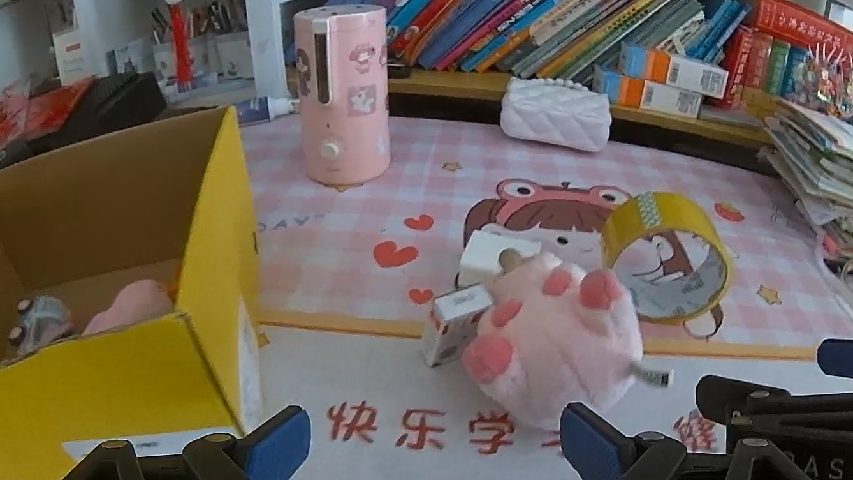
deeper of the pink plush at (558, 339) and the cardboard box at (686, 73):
the cardboard box
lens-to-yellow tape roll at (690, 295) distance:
312 mm
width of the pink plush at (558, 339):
78 mm
